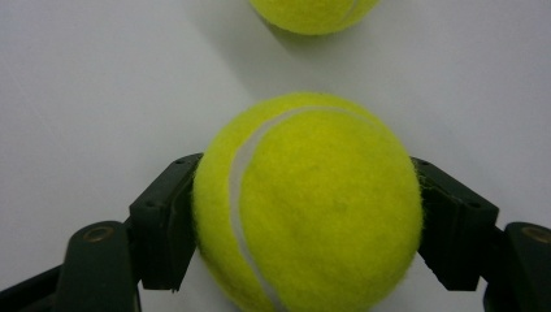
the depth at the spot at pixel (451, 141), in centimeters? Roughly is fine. 13 centimeters
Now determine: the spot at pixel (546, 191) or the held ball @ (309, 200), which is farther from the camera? the spot at pixel (546, 191)
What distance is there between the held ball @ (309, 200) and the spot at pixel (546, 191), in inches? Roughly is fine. 5 inches
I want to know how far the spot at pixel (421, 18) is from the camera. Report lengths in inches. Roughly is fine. 6 inches
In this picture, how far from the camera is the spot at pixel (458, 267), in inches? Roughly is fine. 3 inches
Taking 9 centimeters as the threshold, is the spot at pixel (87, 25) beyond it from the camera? yes
